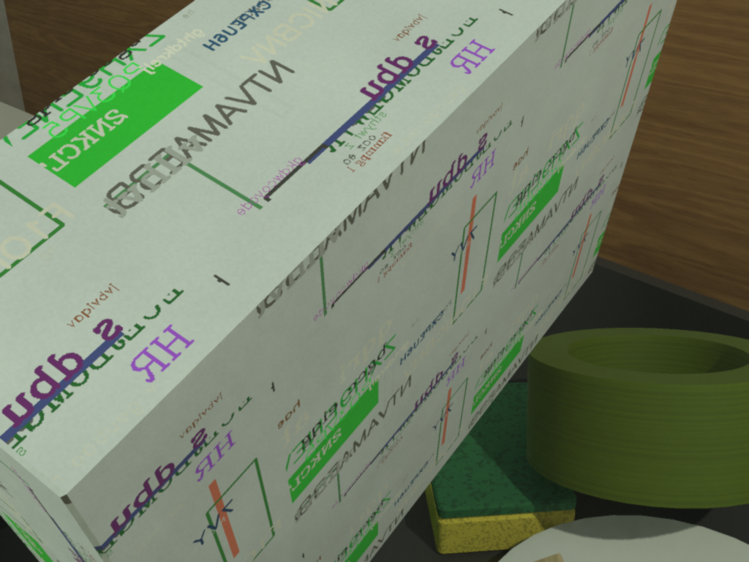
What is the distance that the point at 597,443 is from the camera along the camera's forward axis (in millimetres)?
358

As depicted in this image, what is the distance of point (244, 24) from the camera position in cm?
18.8

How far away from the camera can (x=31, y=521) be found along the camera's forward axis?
18.3cm

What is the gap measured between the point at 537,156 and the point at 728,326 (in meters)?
0.260

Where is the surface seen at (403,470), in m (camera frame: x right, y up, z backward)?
(0.009, -0.057, -0.279)

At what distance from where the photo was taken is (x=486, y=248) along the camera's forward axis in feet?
0.771

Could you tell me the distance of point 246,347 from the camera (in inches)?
5.93

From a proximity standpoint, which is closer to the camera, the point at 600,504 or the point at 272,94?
the point at 272,94

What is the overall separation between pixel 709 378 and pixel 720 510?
0.358ft

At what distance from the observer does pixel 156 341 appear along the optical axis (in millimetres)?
142

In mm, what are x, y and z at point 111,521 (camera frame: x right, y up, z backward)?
(-41, -37, -142)

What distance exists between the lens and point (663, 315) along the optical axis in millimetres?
475

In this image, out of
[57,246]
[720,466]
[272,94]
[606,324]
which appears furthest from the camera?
[606,324]

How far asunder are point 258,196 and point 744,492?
268mm

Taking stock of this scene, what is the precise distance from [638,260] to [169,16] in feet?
2.290

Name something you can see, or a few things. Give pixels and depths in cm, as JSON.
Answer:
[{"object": "sponge", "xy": [495, 485], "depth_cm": 40.5}]

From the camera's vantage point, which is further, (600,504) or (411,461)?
(600,504)

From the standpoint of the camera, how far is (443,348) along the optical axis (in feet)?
0.816
